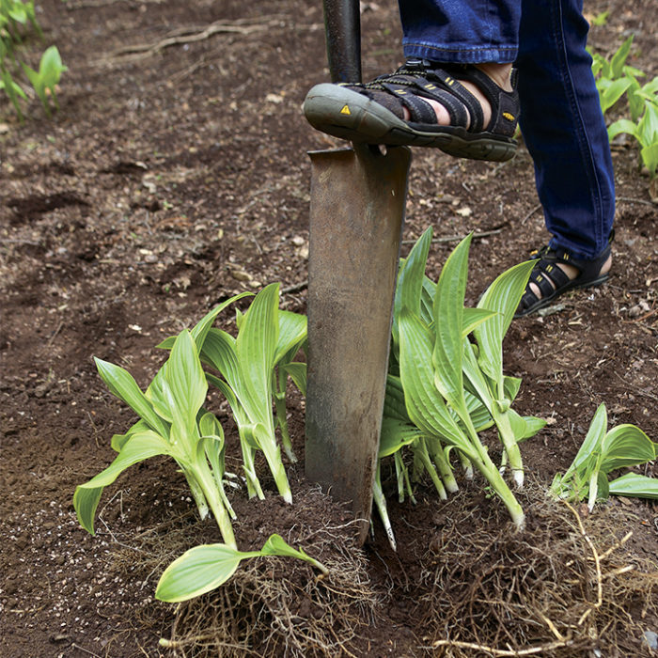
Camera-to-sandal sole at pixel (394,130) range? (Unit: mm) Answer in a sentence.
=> Looking through the camera, the sandal sole at pixel (394,130) is about 1023 millimeters away.
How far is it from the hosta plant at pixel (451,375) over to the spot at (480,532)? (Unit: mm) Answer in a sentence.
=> A string stretched from the hosta plant at pixel (451,375) to the spot at (480,532) would measure 187 millimeters.
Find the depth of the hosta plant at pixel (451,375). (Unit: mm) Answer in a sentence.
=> By my estimate, the hosta plant at pixel (451,375) is 1107 millimeters from the camera.
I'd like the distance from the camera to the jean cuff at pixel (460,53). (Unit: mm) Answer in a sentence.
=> The distance from the camera to the jean cuff at pixel (460,53) is 1135 millimeters.
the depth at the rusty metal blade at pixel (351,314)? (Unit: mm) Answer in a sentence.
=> From where the picture was taken, the rusty metal blade at pixel (351,314) is about 1134 millimeters away.
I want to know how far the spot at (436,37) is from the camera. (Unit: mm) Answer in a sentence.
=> The camera sees the spot at (436,37) at a depth of 1143 millimeters.
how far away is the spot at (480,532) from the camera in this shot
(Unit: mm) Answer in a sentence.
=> The camera is separated from the spot at (480,532) by 1107 millimeters.
